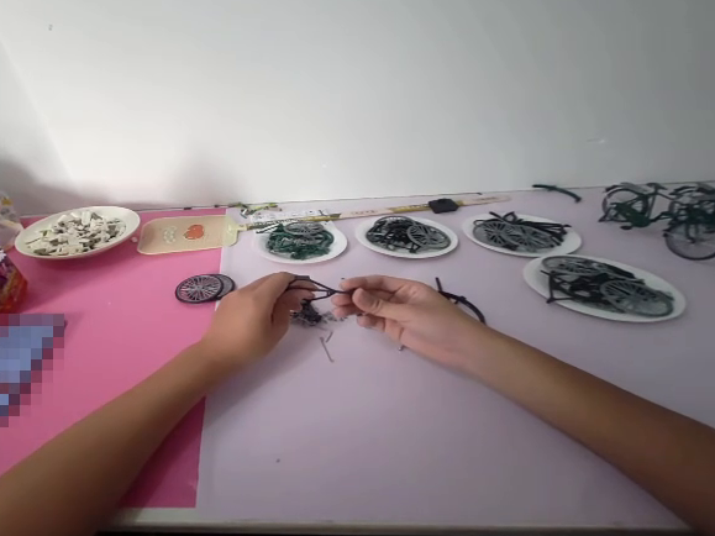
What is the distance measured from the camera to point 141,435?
0.280 m

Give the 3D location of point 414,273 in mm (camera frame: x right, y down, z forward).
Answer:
(69, 7, 583)

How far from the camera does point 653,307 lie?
0.567m

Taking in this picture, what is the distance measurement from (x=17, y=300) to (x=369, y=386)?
1.533 feet

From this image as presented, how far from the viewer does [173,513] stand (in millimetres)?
287

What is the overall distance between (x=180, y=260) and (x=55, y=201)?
0.378m

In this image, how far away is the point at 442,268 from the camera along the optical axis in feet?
1.968

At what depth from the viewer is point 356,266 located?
0.587m

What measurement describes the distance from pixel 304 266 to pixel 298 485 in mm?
337

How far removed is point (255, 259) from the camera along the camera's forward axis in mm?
573

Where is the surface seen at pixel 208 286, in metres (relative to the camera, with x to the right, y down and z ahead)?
(-0.199, 0.036, 0.499)

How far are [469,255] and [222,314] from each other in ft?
1.300

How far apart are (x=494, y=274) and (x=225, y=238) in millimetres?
395

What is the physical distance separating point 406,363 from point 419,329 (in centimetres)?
7.1

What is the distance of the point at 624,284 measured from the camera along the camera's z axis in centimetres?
59.1

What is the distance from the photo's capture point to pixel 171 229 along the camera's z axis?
63.0 cm

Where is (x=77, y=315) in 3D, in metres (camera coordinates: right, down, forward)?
(-0.357, 0.088, 0.435)

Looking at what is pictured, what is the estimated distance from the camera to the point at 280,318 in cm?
39.1
